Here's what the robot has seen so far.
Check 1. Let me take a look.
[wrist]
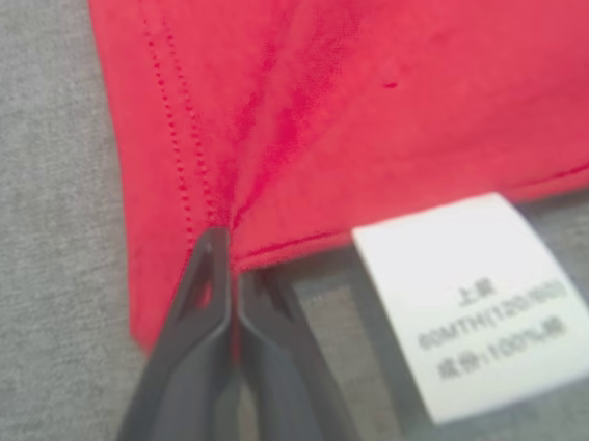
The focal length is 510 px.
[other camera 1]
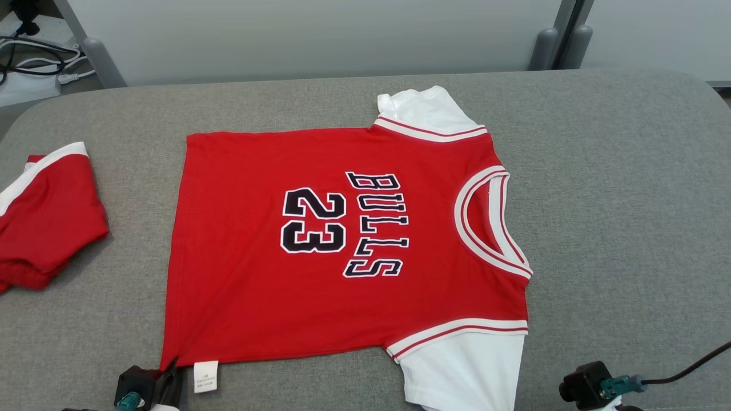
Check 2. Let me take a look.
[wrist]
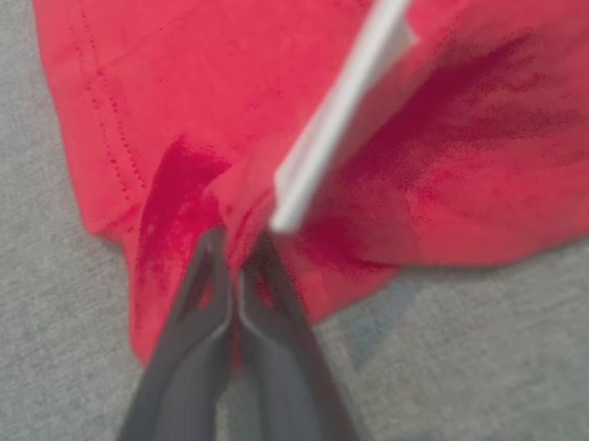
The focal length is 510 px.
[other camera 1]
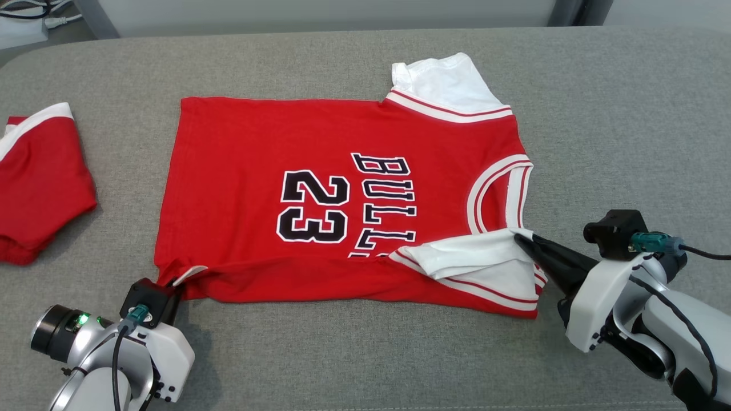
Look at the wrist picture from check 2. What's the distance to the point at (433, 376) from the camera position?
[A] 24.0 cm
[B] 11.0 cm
B
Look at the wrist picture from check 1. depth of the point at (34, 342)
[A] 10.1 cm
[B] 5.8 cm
A
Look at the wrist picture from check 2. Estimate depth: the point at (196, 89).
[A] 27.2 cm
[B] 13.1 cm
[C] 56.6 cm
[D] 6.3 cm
B
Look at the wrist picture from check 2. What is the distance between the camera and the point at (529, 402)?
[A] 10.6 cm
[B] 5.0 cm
A
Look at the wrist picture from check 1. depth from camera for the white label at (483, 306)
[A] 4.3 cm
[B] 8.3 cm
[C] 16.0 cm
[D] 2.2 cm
B
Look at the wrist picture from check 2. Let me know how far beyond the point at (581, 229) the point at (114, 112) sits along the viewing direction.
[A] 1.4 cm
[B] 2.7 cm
B
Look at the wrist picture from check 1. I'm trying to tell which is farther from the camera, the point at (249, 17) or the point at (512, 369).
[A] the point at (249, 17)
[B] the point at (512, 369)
A
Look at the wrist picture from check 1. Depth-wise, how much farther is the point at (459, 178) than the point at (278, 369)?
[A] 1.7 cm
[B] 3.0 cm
B
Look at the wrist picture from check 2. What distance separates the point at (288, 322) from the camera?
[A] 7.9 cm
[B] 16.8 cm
A
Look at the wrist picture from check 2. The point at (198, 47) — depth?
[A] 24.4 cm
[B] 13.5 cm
B
